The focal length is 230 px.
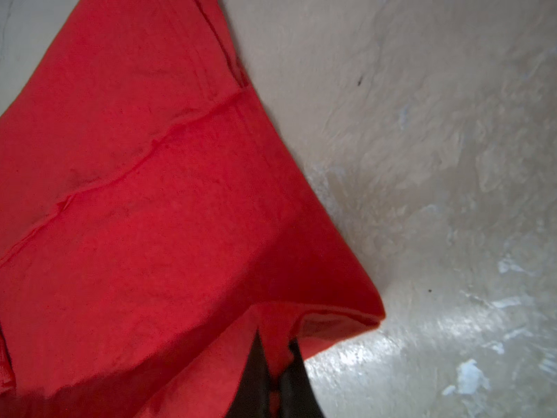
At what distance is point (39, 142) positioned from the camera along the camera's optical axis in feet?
0.66

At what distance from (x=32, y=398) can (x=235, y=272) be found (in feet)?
1.00

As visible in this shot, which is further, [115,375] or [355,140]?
[115,375]

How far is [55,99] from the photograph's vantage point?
189mm

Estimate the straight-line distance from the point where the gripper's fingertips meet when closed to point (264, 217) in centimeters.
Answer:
6.3

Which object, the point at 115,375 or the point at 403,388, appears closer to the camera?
the point at 403,388

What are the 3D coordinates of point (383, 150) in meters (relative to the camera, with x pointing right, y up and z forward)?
(0.052, 0.027, 0.117)

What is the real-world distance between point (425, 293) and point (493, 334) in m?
0.03

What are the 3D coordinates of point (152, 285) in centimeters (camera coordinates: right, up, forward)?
(-9.5, -5.4, 17.4)

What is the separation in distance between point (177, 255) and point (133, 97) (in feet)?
0.36

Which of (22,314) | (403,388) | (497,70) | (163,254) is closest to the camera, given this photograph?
(497,70)

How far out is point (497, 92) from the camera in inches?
3.97

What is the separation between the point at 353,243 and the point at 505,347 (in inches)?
2.97

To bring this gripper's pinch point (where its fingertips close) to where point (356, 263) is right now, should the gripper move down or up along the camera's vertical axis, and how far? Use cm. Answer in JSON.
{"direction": "up", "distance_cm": 2.3}

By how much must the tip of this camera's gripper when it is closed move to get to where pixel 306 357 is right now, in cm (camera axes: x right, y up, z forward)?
(1.9, -2.7, 3.6)

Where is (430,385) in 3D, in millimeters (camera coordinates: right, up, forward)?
(75, -81, 118)

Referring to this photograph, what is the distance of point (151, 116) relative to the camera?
0.16m

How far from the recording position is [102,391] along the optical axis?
0.668 ft

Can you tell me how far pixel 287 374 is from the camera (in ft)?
0.23

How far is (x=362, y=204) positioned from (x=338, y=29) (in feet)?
0.28

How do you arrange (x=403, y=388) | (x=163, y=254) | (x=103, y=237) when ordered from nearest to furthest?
(x=403, y=388), (x=163, y=254), (x=103, y=237)

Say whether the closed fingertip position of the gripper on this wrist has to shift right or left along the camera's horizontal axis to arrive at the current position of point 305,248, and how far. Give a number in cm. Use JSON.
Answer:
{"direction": "right", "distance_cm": 1.8}

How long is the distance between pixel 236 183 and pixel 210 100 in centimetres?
4.9

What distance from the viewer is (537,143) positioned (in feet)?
0.32

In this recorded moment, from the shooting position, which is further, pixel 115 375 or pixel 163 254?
pixel 115 375

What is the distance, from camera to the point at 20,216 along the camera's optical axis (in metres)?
0.22

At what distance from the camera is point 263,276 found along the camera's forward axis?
0.466 ft
